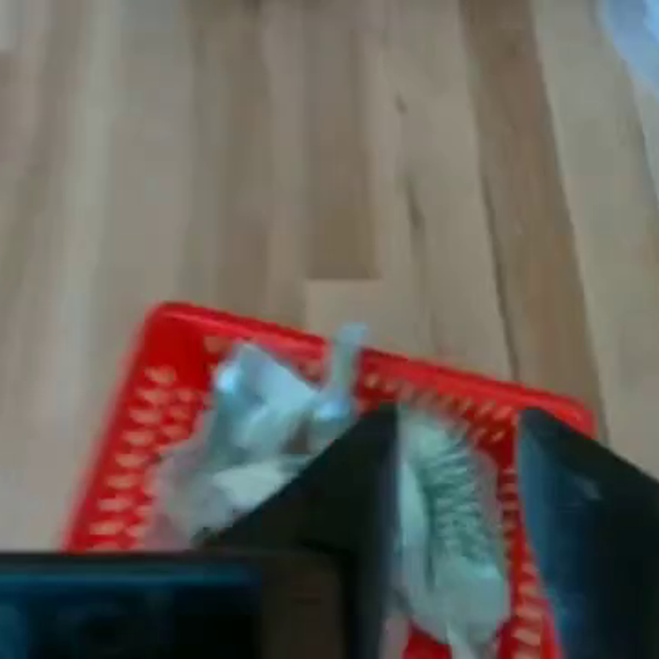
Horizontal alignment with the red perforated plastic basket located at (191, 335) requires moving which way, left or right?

Left

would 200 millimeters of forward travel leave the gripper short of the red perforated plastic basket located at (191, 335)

No

